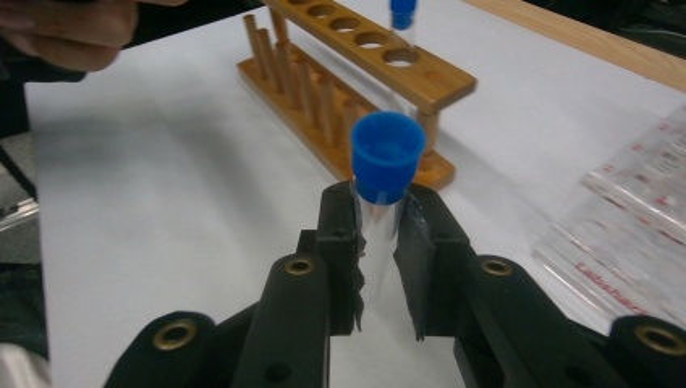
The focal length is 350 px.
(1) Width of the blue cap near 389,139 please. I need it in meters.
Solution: Approximately 0.011 m.
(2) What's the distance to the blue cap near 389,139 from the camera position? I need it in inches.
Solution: 2.6 in, roughly.
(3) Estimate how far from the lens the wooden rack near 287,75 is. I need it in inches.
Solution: Roughly 11.1 in.
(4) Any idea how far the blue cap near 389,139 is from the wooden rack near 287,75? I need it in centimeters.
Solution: Estimated: 23.7 cm.
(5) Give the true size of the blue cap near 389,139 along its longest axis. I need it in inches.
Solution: It's 0.7 in long.
